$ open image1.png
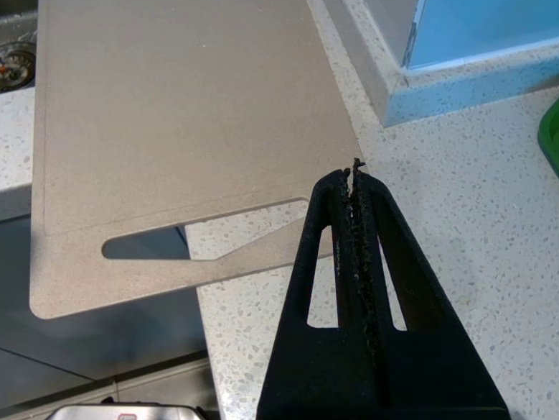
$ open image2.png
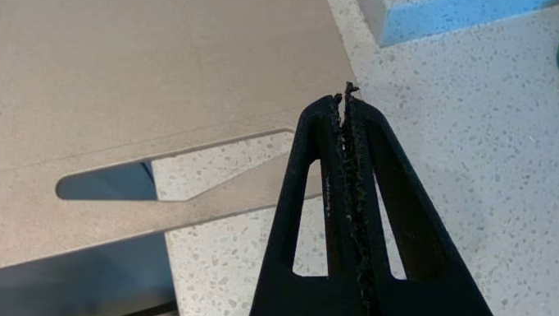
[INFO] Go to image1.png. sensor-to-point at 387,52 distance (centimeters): 34.1
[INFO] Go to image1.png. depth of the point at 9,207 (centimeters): 38.3
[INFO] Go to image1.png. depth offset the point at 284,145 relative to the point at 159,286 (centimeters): 5.3
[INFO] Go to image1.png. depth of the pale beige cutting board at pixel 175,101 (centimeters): 38.9
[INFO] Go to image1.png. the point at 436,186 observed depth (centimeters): 34.3
